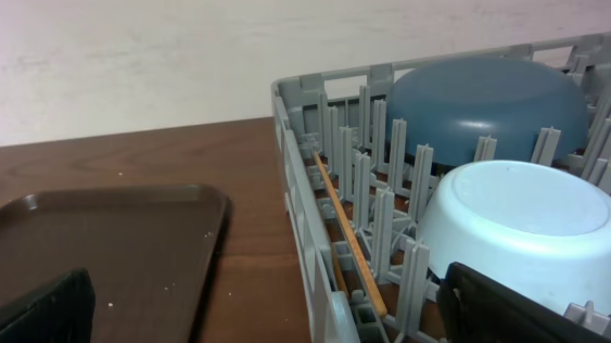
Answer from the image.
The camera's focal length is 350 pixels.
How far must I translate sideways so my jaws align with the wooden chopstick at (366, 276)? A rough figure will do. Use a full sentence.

The arm's lateral step to align the jaws with the wooden chopstick at (366, 276) is 8 centimetres to the right.

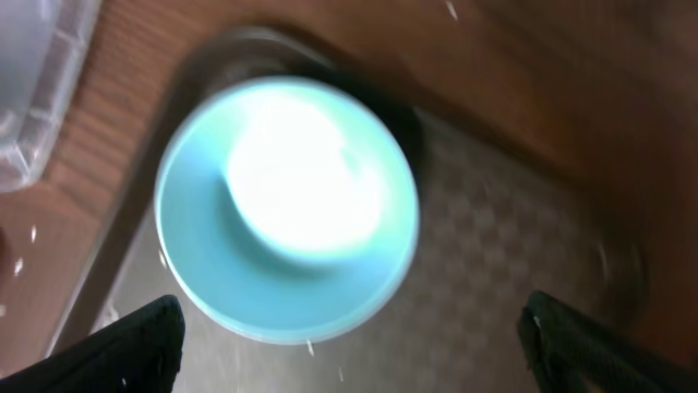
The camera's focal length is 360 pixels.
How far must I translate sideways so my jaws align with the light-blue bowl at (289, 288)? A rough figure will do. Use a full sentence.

The arm's lateral step to align the jaws with the light-blue bowl at (289, 288) is 3 centimetres to the left.

